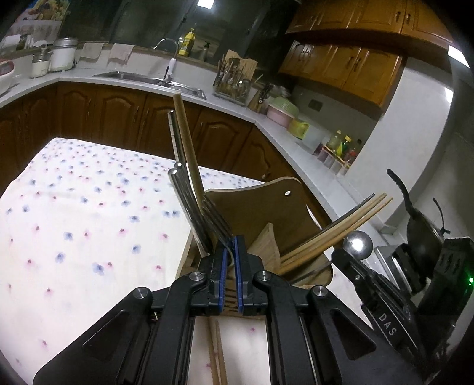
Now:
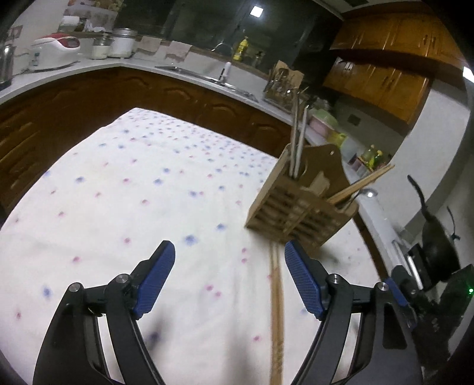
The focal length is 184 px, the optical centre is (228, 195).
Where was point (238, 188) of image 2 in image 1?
[161, 243]
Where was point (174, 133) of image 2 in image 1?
[86, 169]
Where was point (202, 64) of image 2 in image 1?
[147, 64]
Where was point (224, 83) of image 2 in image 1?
[170, 82]
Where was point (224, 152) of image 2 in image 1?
[147, 184]
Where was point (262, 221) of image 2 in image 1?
hidden
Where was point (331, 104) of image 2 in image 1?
[289, 91]
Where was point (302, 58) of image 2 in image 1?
[255, 46]
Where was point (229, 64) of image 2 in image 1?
[173, 60]
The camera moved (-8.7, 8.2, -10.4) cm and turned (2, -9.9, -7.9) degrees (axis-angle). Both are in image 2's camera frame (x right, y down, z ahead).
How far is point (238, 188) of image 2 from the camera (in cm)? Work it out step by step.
Same point in image 1: (161, 243)
Lens distortion: too large to triangulate
Depth by eye ≈ 37.4 cm
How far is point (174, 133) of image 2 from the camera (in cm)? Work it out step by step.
Same point in image 1: (86, 169)
Lens distortion: too large to triangulate
Depth by eye ≈ 44.0 cm
